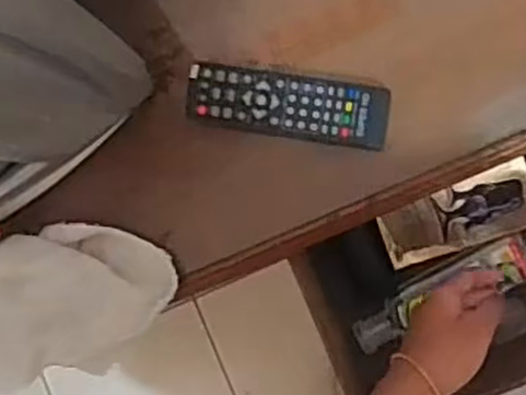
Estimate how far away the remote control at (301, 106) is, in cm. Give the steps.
Opposite edges: (186, 90), (389, 120)
Real size across the view ~ 15.3 cm
Apparent size = sqrt((389 - 186)**2 + (120 - 90)**2) = 205 px
Focal length ~ 780 px
Distance = focal length * real size / apparent size = 780 * 15.3 / 205 = 58.2 cm
